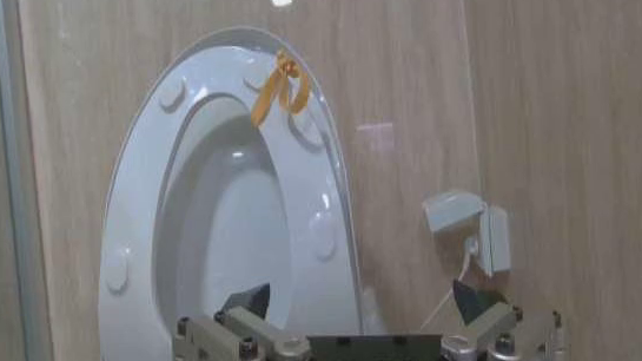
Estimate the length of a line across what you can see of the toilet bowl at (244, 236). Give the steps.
Physical span ~ 36.9 cm
Edges: (102, 251), (352, 226)
Span in pixels = sqrt((352 - 102)**2 + (251 - 226)**2) = 251 px
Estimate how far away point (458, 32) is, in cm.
88.9
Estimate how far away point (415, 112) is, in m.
0.885
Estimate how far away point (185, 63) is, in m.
0.591
